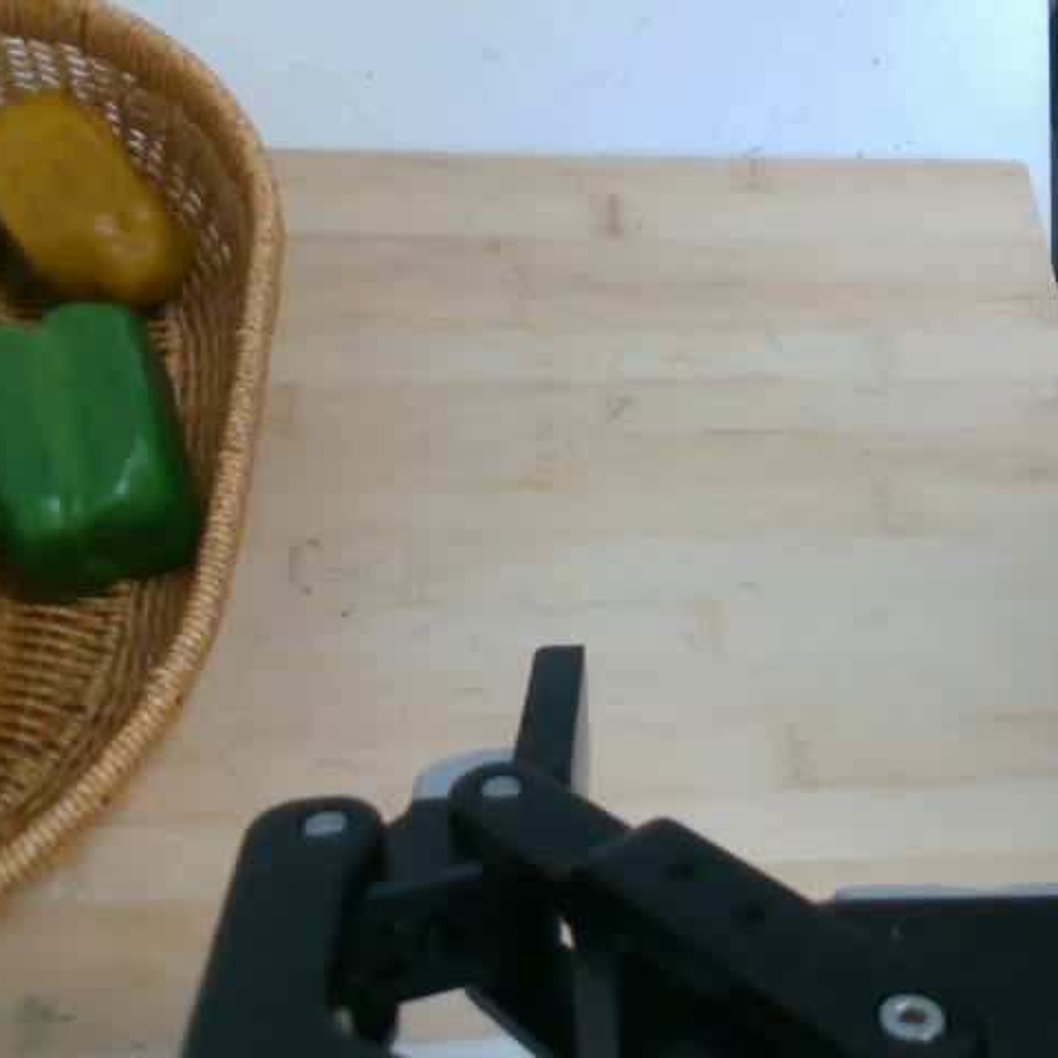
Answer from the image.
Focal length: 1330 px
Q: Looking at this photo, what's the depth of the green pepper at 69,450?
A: 41.0 centimeters
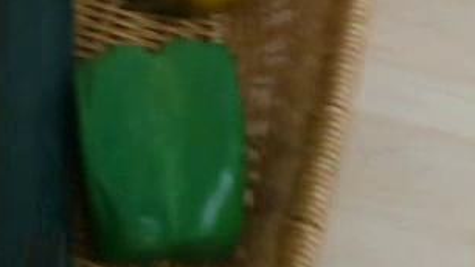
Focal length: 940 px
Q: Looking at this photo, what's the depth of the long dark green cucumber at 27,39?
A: 36.5 centimeters
